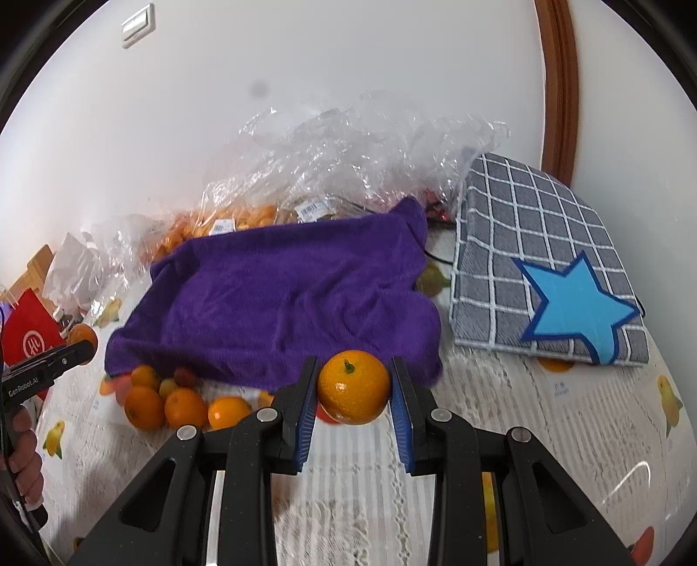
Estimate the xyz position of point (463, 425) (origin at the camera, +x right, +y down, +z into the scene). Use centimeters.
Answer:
(3.2, 3.8, 6.8)

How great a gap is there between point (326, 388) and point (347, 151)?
364 millimetres

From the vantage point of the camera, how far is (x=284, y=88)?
348 mm

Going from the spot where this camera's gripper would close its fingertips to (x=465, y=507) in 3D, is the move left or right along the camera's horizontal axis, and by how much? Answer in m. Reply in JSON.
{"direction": "right", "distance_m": 0.023}

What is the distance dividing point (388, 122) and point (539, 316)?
269 mm

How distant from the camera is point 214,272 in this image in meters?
0.345

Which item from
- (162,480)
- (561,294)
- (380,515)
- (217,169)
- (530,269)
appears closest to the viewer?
(162,480)

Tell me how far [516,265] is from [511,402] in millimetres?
153

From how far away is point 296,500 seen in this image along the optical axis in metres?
0.141

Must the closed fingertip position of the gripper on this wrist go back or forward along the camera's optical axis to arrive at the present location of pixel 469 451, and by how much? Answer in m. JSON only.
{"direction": "back", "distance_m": 0.072}

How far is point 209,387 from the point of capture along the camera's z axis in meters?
0.214

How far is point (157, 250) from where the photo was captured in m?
0.381

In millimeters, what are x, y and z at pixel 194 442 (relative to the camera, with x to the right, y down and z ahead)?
(-45, 41, 58)

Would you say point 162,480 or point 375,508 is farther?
point 375,508

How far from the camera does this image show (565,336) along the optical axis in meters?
0.181

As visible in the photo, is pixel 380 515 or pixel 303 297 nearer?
pixel 380 515

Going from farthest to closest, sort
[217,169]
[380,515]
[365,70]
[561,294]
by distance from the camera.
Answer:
[217,169]
[365,70]
[561,294]
[380,515]

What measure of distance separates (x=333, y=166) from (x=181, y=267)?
0.273 metres

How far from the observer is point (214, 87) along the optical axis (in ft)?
1.063

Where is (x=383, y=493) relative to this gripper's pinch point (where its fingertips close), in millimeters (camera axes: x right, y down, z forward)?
(19, 95, 13)

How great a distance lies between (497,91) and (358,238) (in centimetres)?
41.1

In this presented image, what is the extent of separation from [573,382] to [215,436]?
0.854 feet

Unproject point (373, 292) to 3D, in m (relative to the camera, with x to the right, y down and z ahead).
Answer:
(0.020, -0.004, 0.272)

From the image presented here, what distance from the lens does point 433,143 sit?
278 mm

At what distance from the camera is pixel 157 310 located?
281mm

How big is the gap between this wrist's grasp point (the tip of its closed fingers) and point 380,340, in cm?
9.5

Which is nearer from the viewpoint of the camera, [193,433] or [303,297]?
[193,433]
